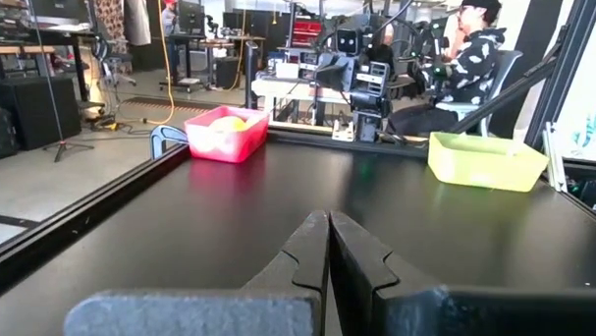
The camera's distance to pixel x=30, y=74 is greater than its distance to pixel x=554, y=262 by 266.0 centimeters.
The camera's distance to pixel x=61, y=187 is greater than its distance to pixel x=456, y=207 by 169.6 centimeters.
The camera's distance to pixel x=488, y=226 is greater than its distance to pixel x=35, y=301 by 17.0 centimeters.
Pixel x=377, y=247 appears at a camera distance of 7.6 centimeters.
The segment joining pixel x=456, y=207 and pixel x=377, y=247 has a length of 49.1 centimeters.
distance from pixel x=61, y=187 to pixel x=35, y=301 is roughly 237.5 centimeters
A string stretched from pixel x=30, y=74 to pixel x=554, y=262 would measure 403.9 centimeters.
